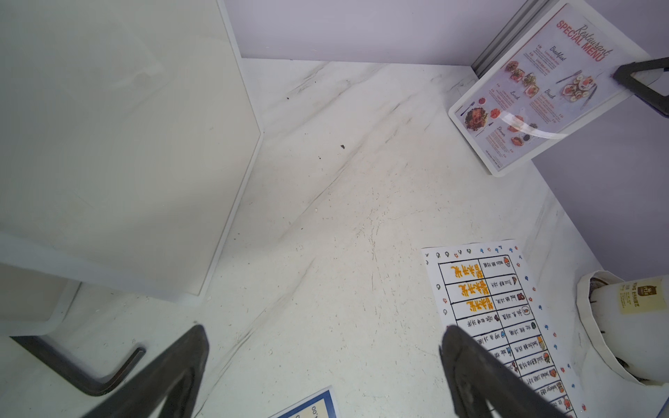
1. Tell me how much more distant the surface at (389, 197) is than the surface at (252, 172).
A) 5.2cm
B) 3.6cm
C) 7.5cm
A
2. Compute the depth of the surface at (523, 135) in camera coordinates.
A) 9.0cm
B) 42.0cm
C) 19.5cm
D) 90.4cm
B
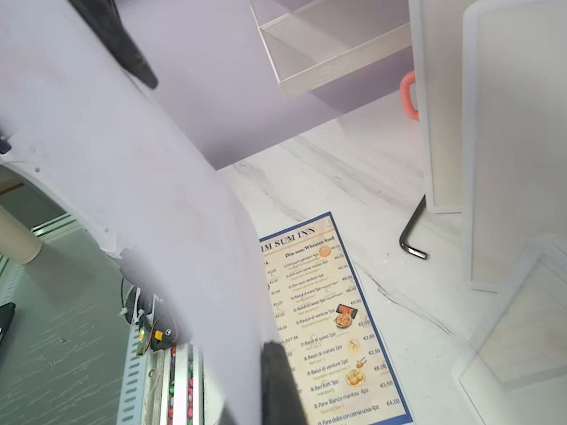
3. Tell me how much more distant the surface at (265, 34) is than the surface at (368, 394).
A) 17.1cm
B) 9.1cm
A
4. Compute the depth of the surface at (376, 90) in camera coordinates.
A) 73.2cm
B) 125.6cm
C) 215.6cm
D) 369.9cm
A
